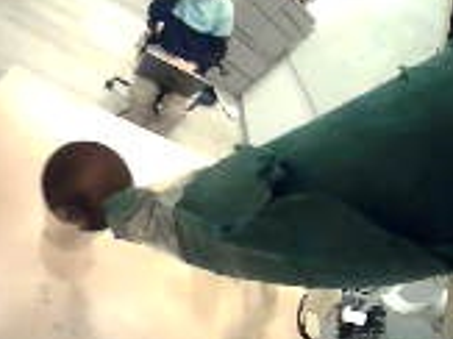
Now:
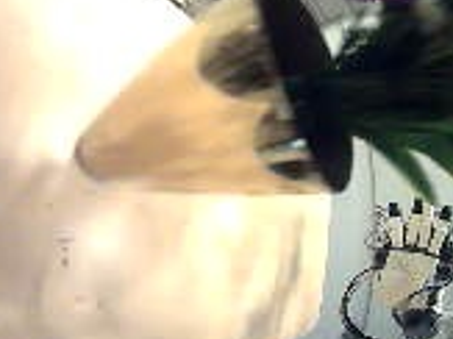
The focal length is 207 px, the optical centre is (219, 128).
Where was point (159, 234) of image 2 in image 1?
[108, 283]
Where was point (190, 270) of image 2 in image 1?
[139, 309]
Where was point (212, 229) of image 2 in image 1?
[154, 277]
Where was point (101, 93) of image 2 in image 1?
hidden
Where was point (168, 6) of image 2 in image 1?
[94, 116]
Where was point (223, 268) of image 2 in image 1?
[172, 307]
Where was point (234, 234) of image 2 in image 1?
[179, 280]
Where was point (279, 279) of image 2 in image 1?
[246, 313]
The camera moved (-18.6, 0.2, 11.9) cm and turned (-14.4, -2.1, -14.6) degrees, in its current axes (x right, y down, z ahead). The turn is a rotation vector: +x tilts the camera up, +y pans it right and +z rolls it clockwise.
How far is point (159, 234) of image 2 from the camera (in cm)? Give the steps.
In image 1: (108, 283)
Lens distortion: too large to triangulate
Depth ≈ 27.7 cm
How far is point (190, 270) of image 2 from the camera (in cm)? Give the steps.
In image 1: (139, 309)
Lens distortion: too large to triangulate
Depth ≈ 29.6 cm
